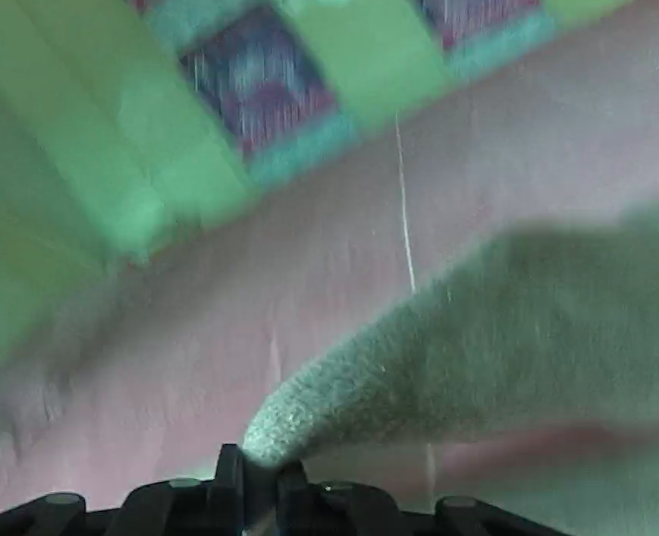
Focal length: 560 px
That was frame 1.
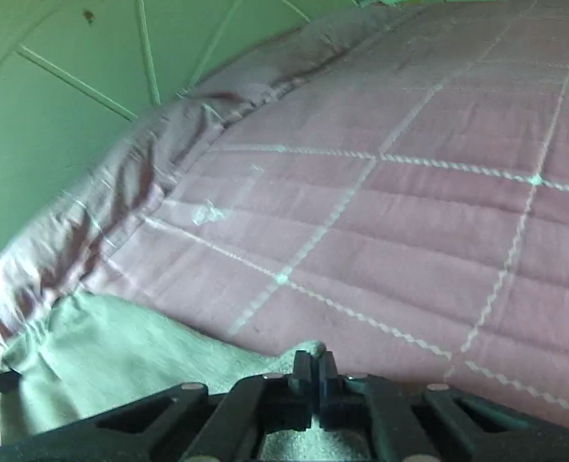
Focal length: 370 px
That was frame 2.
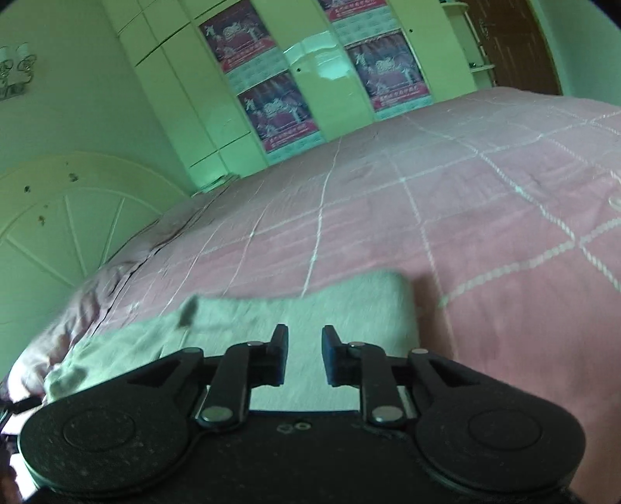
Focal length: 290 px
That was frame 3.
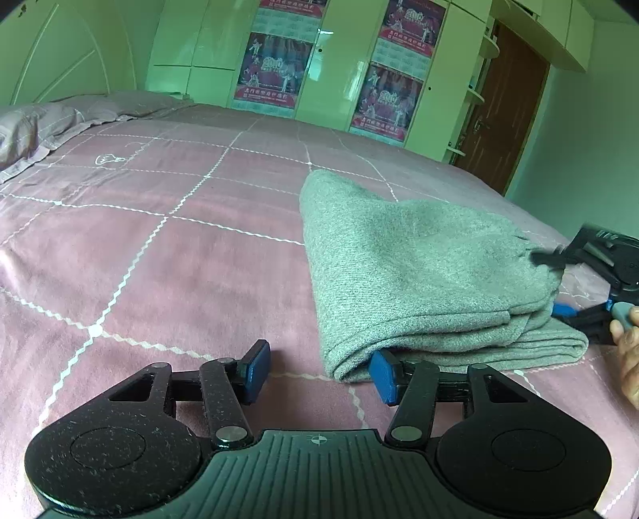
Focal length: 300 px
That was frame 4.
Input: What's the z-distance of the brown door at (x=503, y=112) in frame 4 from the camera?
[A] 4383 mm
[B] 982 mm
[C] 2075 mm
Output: C
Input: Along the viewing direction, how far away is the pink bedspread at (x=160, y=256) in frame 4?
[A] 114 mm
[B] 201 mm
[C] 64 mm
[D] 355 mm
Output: B
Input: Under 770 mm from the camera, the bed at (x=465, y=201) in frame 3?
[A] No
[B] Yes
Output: B
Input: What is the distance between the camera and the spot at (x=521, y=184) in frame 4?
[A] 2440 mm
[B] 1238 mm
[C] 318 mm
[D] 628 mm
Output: A
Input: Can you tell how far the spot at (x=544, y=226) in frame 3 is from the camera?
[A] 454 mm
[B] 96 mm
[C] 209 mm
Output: C
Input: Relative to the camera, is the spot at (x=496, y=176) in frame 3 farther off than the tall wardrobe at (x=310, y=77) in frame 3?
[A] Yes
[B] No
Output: B
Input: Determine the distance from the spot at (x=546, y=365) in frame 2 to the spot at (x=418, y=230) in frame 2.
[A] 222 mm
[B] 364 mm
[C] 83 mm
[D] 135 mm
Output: D
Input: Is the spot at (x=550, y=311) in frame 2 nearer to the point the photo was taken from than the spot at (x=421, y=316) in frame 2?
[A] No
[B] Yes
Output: B
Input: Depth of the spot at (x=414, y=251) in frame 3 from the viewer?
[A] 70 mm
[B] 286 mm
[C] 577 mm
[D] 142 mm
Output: B
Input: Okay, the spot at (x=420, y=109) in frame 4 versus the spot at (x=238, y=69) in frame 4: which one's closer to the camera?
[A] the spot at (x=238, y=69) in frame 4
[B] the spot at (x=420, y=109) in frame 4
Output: A
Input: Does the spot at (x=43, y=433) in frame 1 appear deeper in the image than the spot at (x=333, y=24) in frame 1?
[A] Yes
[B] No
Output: B
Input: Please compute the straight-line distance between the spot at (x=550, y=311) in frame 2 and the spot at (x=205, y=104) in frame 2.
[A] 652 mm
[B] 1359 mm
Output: A
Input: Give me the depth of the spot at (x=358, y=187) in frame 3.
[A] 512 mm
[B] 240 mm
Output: A
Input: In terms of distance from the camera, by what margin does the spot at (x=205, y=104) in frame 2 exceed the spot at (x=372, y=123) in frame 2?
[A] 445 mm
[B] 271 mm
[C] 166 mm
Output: B
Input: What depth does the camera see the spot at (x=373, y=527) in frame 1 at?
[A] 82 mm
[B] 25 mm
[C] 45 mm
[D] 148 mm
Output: A
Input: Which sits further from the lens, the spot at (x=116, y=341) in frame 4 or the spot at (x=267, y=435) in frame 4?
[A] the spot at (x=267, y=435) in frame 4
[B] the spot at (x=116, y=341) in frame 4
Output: B
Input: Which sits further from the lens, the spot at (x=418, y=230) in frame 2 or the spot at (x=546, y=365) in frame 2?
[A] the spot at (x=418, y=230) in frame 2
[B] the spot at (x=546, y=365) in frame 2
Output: A
